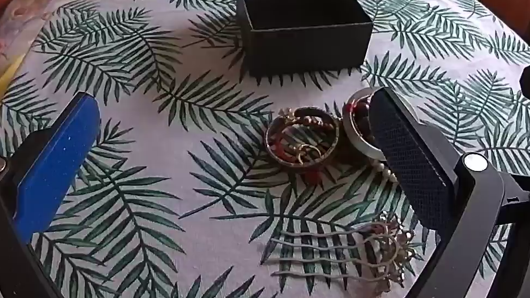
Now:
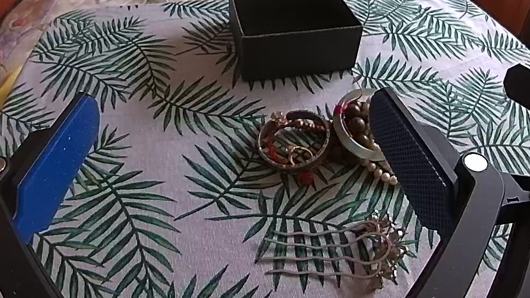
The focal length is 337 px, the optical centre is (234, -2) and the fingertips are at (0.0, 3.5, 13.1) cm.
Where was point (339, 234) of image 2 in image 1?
[347, 235]
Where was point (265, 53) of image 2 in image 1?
[273, 48]
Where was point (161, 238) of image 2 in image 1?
[165, 237]
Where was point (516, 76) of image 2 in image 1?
out of view
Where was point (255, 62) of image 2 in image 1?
[263, 57]
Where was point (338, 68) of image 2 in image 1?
[346, 65]
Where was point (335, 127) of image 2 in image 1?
[344, 126]
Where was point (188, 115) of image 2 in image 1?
[193, 110]
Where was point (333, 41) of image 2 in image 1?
[343, 37]
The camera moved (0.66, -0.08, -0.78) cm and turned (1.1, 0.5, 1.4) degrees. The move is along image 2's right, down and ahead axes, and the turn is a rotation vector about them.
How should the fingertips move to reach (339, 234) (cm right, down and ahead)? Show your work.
In image 1: (347, 235)
Lens distortion: too large to triangulate
Depth: about 18.7 cm
Right of the camera: about 7.4 cm
Down from the camera: about 16.7 cm
From the fingertips = (right, down, depth) - fingertips = (7.4, 16.7, 18.7) - (0.0, 3.5, 13.1) = (7.4, 13.2, 5.6) cm
Between the fingers? no
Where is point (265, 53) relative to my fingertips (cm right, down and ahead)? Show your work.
In image 1: (273, 48)
Lens distortion: small
Corrected for the turn = (273, 48) rotated by (-1.1, -0.5, -1.4) degrees = (271, 54)
Parallax in x = 271 - 265 = 6 px, too small to triangulate
Depth: about 32.2 cm
Right of the camera = (x - centre x) * depth / focal length = (265 - 234) * 32.2 / 337 = 3.0 cm
Down from the camera = (y - centre y) * depth / focal length = (53 - (-2)) * 32.2 / 337 = 5.3 cm
From the fingertips = (right, down, depth) - fingertips = (3.0, 5.3, 32.2) - (0.0, 3.5, 13.1) = (3.0, 1.8, 19.1) cm
Between the fingers? no
